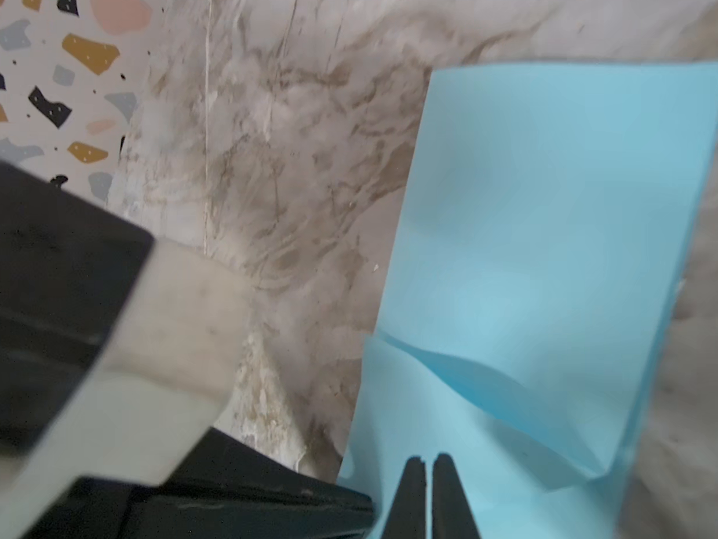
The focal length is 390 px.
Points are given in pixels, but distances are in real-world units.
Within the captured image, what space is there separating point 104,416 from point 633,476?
0.369 feet

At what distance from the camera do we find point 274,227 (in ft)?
0.797

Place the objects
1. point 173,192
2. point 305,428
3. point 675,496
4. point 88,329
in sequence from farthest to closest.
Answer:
point 173,192
point 305,428
point 675,496
point 88,329

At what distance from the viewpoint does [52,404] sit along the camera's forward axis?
0.206ft

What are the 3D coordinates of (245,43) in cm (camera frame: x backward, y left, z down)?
(-31.6, 8.4, -16.3)

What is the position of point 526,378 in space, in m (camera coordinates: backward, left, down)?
(-0.114, -0.052, 0.031)

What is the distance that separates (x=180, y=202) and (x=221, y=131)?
79mm

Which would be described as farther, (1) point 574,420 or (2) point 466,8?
(2) point 466,8

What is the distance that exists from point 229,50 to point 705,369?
0.369 meters

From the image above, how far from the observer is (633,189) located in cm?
9.6

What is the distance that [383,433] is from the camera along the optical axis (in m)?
0.155

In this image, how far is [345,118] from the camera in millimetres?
205

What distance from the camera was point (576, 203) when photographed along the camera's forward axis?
0.356 feet

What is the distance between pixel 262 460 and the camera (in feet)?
0.458

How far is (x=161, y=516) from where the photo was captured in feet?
0.385

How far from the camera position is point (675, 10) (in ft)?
0.304

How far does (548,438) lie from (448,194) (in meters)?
0.085

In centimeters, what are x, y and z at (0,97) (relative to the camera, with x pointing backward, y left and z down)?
(-55.0, 42.0, -19.6)

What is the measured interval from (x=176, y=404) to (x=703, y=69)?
0.453 ft

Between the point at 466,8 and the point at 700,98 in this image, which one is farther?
the point at 466,8

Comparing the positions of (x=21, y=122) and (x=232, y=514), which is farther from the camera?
(x=21, y=122)

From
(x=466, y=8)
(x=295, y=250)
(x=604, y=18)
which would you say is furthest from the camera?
(x=295, y=250)

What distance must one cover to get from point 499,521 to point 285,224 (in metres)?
0.174
